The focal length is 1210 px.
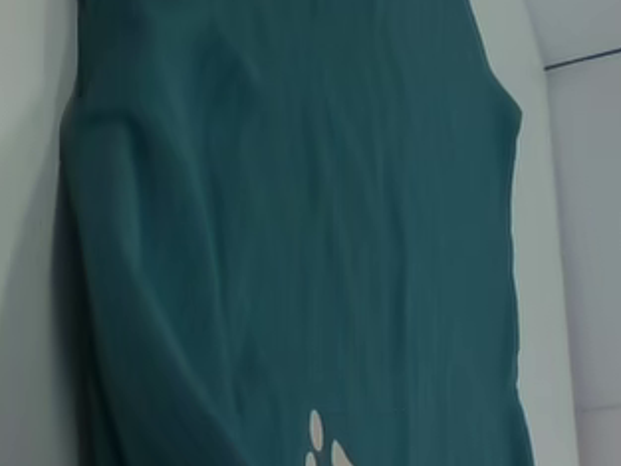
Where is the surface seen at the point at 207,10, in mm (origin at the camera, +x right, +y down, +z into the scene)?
(-26, -56, 304)

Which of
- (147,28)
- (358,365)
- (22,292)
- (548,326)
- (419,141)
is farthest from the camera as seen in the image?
(548,326)

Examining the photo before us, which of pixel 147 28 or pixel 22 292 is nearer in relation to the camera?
pixel 22 292

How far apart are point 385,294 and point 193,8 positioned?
0.704 feet

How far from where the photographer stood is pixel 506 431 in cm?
67.9

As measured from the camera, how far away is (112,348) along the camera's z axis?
24.0 centimetres

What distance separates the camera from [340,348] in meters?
0.413

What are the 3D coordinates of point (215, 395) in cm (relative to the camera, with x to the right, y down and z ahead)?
(-2.3, 3.9, 28.6)

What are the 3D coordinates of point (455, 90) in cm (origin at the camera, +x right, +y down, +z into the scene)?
(8.2, -8.2, 70.6)

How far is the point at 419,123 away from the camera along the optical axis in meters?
0.604

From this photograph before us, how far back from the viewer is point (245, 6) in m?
0.381

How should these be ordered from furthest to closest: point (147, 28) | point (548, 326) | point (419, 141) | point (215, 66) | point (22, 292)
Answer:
1. point (548, 326)
2. point (419, 141)
3. point (215, 66)
4. point (147, 28)
5. point (22, 292)

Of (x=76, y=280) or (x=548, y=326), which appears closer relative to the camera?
(x=76, y=280)

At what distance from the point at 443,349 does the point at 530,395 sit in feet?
0.879

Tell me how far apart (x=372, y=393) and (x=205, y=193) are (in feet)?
0.527

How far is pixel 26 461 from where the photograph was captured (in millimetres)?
220

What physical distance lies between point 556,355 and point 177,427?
76.5 centimetres

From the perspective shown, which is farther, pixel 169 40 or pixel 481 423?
pixel 481 423

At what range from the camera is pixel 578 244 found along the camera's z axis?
3.647 ft

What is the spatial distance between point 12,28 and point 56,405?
0.077 m

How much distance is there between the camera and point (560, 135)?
46.49 inches

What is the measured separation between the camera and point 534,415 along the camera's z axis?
0.820 meters
